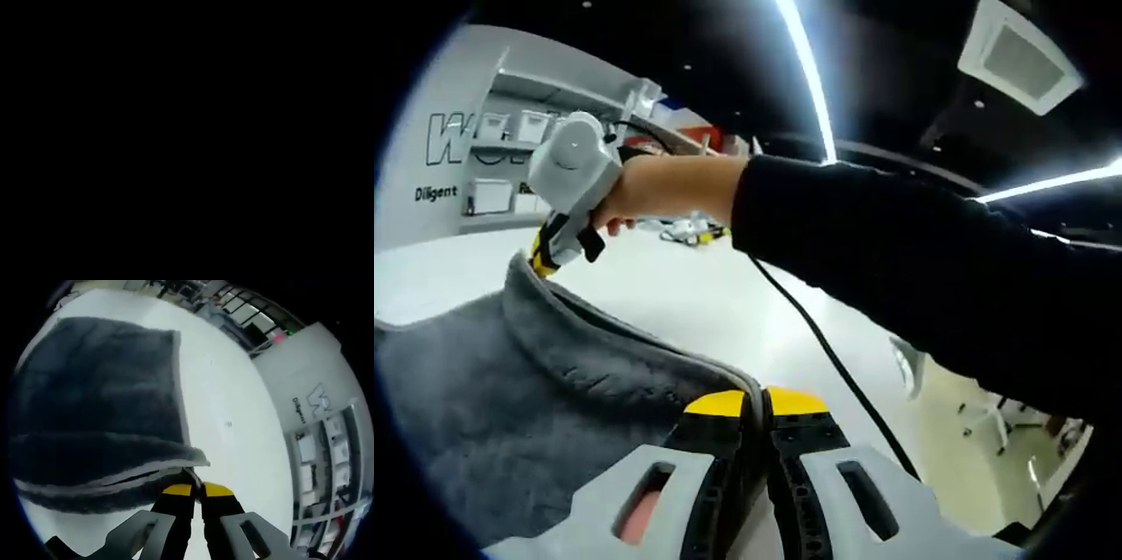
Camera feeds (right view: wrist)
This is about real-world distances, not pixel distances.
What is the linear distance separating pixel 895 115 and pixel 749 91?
2.158 meters

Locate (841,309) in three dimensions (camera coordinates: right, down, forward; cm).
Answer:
(19.0, 6.7, 49.5)

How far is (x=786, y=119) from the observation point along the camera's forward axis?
144.76 inches

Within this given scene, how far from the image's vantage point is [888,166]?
4.375 meters

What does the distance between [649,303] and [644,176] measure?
8.22 inches

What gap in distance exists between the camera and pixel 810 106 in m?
3.015

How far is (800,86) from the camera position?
2568 mm

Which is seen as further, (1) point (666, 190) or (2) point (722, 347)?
(2) point (722, 347)

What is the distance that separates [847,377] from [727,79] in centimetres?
369.4

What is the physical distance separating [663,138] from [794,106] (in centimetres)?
202.9

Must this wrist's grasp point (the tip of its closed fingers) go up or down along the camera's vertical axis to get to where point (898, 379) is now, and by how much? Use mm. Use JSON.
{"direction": "down", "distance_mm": 77}

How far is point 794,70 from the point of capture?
2219mm

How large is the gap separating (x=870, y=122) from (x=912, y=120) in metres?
0.769

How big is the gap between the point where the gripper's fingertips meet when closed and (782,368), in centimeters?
13.6

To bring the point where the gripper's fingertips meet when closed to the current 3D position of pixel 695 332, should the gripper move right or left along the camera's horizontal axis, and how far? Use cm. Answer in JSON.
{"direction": "left", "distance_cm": 6.5}

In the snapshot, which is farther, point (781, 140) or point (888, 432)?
point (781, 140)

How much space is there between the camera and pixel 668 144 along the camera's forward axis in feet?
10.097

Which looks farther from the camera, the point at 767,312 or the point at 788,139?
the point at 788,139

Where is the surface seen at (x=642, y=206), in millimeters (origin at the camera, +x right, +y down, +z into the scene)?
(-90, -58, 184)

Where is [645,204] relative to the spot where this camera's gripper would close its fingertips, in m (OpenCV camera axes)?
(-0.084, -0.110, 0.059)

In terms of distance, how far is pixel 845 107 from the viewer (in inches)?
111.31

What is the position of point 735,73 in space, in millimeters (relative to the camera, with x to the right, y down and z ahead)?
(-213, -2671, 2422)

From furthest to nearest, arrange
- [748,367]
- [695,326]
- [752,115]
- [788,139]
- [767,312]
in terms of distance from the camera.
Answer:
[788,139] > [752,115] > [767,312] > [695,326] > [748,367]

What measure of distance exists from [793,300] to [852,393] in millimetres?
281

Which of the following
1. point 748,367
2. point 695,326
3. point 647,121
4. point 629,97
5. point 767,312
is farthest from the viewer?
point 647,121

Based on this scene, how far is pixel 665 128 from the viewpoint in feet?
7.958

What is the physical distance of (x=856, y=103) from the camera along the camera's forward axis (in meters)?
2.626
